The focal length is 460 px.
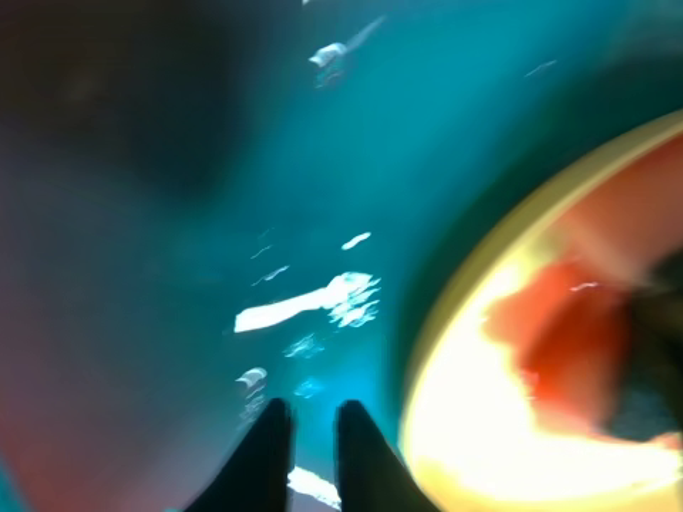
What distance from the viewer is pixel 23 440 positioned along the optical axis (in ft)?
0.455

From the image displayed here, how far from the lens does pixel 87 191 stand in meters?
0.107

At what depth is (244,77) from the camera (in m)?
0.102

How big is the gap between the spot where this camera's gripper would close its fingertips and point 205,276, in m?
0.049

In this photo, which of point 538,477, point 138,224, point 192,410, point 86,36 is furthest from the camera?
point 538,477

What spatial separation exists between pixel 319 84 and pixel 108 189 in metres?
0.056

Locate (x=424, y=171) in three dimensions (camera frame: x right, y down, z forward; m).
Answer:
(0.021, -0.022, 0.120)

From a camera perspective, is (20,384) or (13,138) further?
(20,384)

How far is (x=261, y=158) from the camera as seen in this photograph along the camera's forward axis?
0.109m

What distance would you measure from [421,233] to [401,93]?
0.038m

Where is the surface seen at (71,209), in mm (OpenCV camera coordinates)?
(-66, -11, 109)

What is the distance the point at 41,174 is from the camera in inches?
4.08

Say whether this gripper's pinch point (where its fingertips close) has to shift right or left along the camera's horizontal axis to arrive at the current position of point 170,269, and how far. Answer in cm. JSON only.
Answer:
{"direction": "left", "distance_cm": 3.9}

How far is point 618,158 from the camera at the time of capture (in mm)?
123

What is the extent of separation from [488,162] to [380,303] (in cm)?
4.9

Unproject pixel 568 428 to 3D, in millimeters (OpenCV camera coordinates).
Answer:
(74, 57, 155)

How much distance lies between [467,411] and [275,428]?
9.7 centimetres

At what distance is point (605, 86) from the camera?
118mm

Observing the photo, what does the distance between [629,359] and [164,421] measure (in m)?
0.142

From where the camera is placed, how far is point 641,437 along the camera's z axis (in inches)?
5.55

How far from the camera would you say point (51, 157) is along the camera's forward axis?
10.2 centimetres

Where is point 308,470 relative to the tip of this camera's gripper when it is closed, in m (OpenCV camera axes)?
(-0.006, 0.044, 0.073)

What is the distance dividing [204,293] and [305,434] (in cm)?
6.7

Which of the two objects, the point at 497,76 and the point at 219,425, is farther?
the point at 219,425

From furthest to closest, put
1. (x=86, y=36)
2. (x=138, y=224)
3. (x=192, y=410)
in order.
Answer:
1. (x=192, y=410)
2. (x=138, y=224)
3. (x=86, y=36)

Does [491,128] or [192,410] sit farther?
[192,410]

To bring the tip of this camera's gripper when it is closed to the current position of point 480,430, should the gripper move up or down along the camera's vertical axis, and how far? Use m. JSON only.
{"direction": "down", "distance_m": 0.025}
